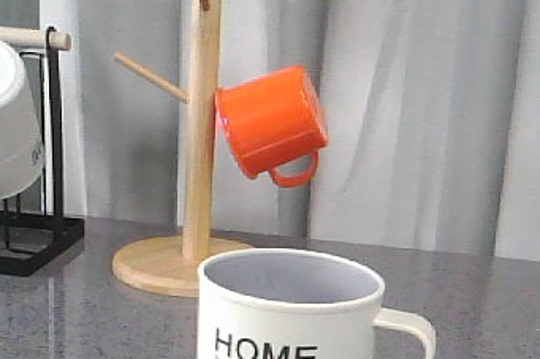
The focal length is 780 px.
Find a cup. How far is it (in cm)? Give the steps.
Pixel: (270, 117)
Edge pixels: (231, 146), (324, 116)
Size in pixels = √((324 − 231)² + (146 − 116)²) = 98 px
Physical size ≈ 7.5 cm
Depth = focal length × physical size ÷ size in pixels = 780 × 7.5 ÷ 98 = 59.7 cm
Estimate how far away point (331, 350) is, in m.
0.32
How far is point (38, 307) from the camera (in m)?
0.55
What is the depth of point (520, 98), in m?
0.72
